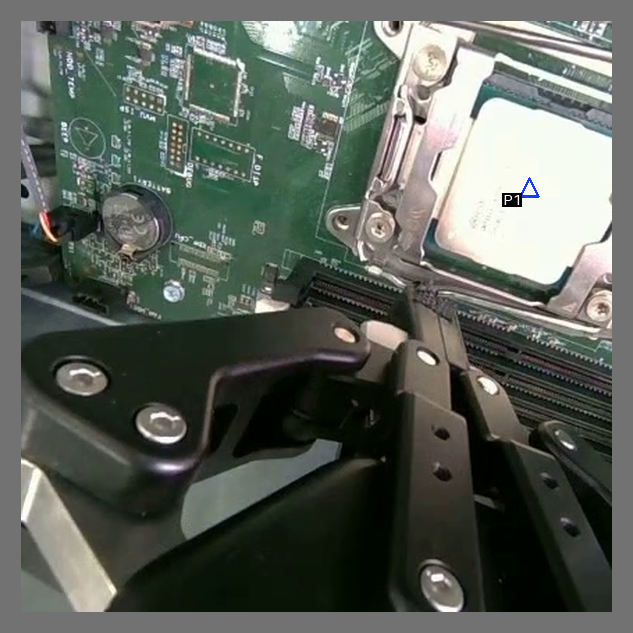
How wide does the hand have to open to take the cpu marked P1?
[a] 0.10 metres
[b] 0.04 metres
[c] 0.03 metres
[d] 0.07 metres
[b] 0.04 metres

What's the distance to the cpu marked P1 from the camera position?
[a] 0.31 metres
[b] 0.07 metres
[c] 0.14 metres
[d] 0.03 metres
[c] 0.14 metres

